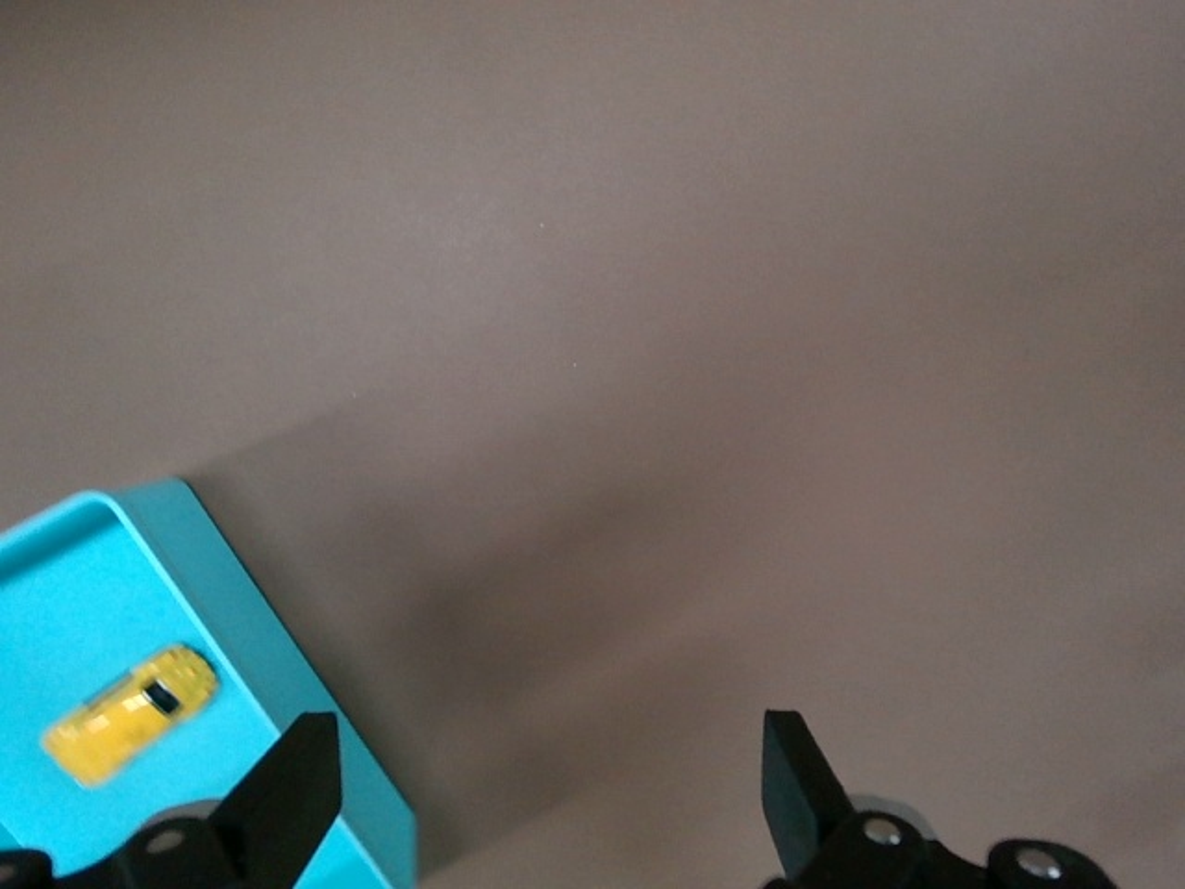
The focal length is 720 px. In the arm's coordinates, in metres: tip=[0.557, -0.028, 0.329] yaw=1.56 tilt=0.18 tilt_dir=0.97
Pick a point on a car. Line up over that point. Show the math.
Car: pixel (130, 712)
Spot straight below the gripper: (511, 455)
Offset right in the image ≈ -0.250 m
Offset up in the image ≈ -0.150 m
Image right, in the arm's axes = (cos(yaw), sin(yaw)) = (cos(1.56), sin(1.56)) = (0.011, 1.000)
Image up, in the arm's axes = (-sin(yaw), cos(yaw)) = (-1.000, 0.011)
Move = offset right × image right + offset up × image up = -0.250 × (0.011, 1.000) + (-0.150) × (-1.000, 0.011) = (0.147, -0.252) m
Goal = tip + move = (0.557, -0.028) + (0.147, -0.252) = (0.704, -0.280) m
Length of the move = √(0.147² + (-0.252)²) = 0.292 m
Lined up already (within 0.02 m)? 0.292 ≥ 0.02, so no
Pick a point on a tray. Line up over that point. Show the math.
Tray: pixel (112, 565)
Spot straight below the gripper: (511, 455)
Offset right in the image ≈ -0.263 m
Offset up in the image ≈ -0.060 m
Image right, in the arm's axes = (cos(yaw), sin(yaw)) = (cos(1.56), sin(1.56)) = (0.011, 1.000)
Image up, in the arm's axes = (-sin(yaw), cos(yaw)) = (-1.000, 0.011)
Move = offset right × image right + offset up × image up = -0.263 × (0.011, 1.000) + (-0.060) × (-1.000, 0.011) = (0.057, -0.264) m
Goal = tip + move = (0.557, -0.028) + (0.057, -0.264) = (0.614, -0.292) m
Length of the move = √(0.057² + (-0.264)²) = 0.270 m
Lined up already (within 0.02 m)? 0.270 ≥ 0.02, so no
